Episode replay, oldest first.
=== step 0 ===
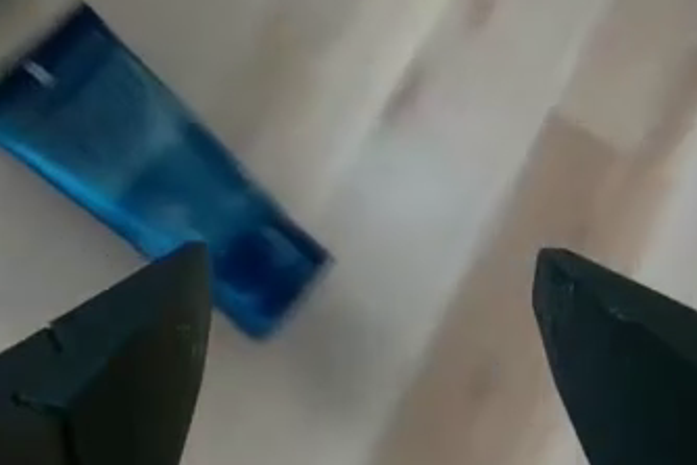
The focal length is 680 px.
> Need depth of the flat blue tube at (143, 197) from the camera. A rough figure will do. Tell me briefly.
About 168 millimetres from the camera.
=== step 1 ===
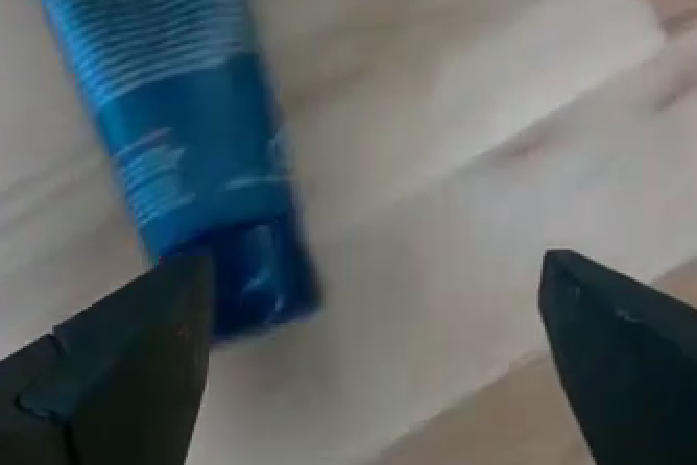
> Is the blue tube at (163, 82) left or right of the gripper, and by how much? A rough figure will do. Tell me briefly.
Approximately 39 millimetres left.
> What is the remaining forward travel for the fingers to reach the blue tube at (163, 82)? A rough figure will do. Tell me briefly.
Still 31 millimetres.
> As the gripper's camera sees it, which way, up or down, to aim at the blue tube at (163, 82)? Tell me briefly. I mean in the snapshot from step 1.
The gripper should go up.
